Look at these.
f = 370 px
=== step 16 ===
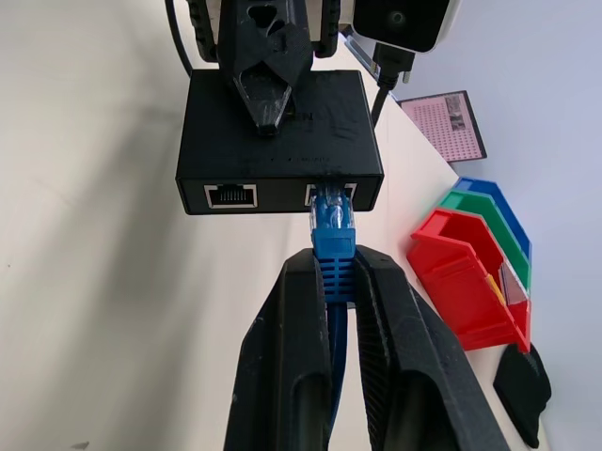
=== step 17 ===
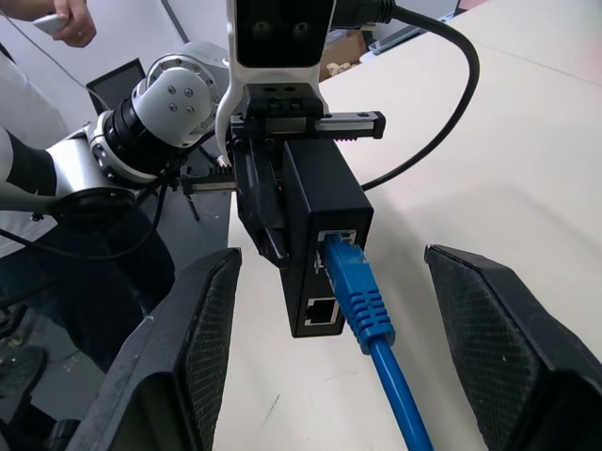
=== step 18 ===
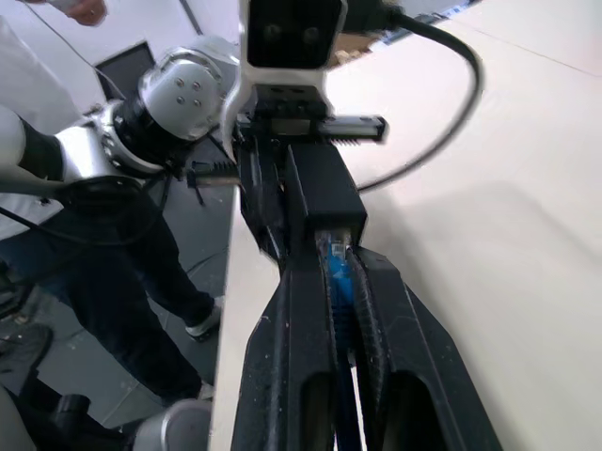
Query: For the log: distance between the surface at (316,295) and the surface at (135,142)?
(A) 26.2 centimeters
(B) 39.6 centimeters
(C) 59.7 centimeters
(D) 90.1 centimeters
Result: A
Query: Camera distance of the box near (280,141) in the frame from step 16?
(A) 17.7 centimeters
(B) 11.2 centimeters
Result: B
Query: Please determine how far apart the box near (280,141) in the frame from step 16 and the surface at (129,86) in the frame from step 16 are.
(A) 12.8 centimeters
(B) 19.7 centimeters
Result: B
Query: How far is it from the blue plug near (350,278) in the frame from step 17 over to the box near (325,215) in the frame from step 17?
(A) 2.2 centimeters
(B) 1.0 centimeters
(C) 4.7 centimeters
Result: A
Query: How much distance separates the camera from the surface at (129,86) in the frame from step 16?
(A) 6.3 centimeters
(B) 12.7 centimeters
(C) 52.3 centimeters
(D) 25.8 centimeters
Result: D
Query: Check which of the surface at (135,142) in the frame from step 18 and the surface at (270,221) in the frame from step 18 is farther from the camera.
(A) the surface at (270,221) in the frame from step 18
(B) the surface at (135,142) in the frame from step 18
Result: B
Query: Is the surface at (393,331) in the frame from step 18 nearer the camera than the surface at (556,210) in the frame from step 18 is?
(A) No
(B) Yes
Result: B
